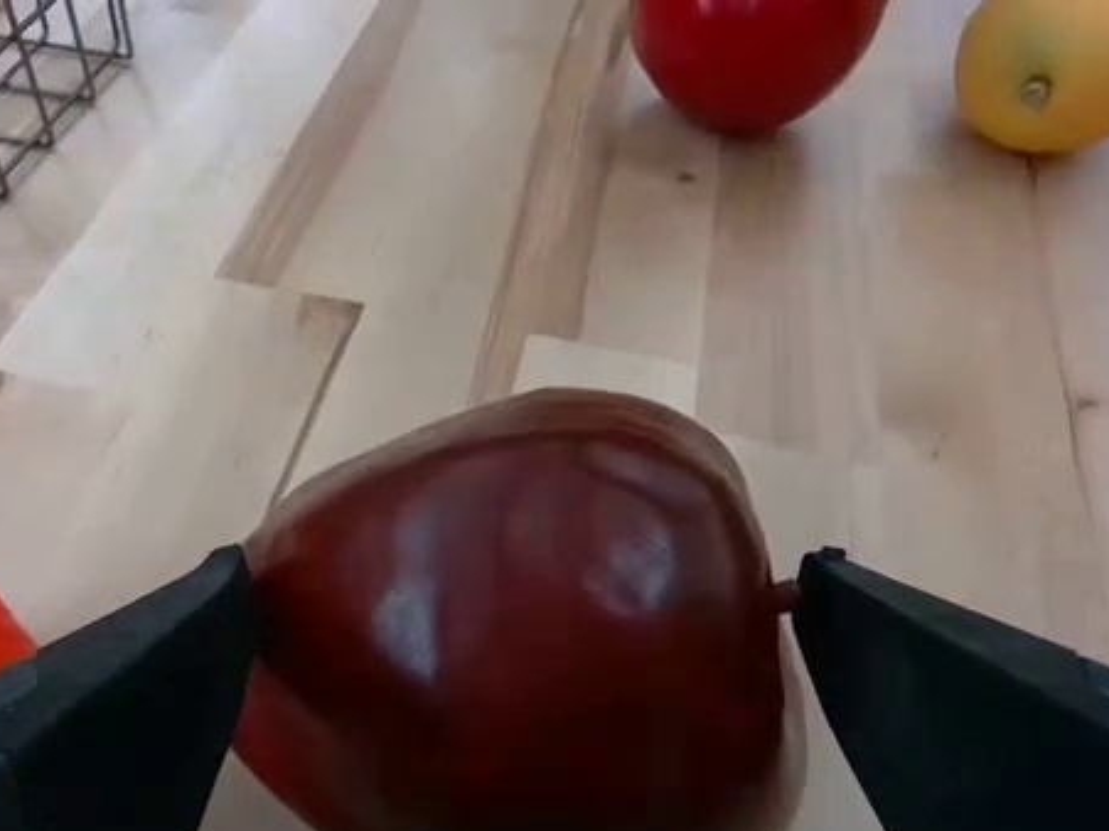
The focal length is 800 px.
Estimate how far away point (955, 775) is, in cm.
7.7
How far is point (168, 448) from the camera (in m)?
0.18
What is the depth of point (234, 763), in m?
0.15
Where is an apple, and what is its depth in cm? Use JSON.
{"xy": [522, 645], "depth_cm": 9.1}
